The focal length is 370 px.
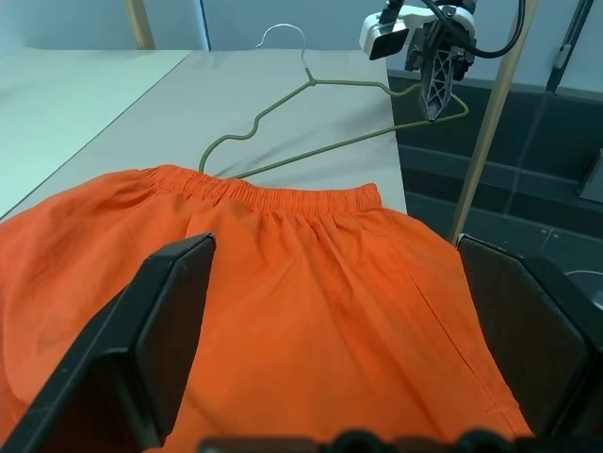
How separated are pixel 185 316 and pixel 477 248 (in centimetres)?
7.5

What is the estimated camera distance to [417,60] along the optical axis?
40.0cm

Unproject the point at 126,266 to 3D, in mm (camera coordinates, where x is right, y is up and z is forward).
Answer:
(-124, -29, 264)

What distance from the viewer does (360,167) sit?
0.389 m

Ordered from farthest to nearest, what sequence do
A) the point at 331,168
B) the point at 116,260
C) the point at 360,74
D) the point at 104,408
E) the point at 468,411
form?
1. the point at 360,74
2. the point at 331,168
3. the point at 116,260
4. the point at 468,411
5. the point at 104,408

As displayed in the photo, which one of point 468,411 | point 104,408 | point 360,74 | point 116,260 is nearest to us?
point 104,408

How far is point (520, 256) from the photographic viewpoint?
3.18 inches

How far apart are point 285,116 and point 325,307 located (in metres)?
0.329

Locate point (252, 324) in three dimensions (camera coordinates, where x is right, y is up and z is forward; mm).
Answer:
(-29, -58, 222)

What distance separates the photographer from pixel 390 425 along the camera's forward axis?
7.21 inches

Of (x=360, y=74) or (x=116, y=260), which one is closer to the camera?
(x=116, y=260)

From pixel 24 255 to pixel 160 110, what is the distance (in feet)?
1.050

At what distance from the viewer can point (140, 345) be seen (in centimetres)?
6.1

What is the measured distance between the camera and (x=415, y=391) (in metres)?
0.192

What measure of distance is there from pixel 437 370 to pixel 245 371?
0.343ft

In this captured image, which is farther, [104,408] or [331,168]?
[331,168]

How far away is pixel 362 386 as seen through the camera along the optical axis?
199 mm

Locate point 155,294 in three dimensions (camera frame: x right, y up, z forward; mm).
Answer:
(-27, -13, 69)

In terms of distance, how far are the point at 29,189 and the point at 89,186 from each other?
0.114m

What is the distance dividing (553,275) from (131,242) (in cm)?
27.6

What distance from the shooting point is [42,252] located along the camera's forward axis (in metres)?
0.274

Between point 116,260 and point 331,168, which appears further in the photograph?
point 331,168

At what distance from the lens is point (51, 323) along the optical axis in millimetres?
224
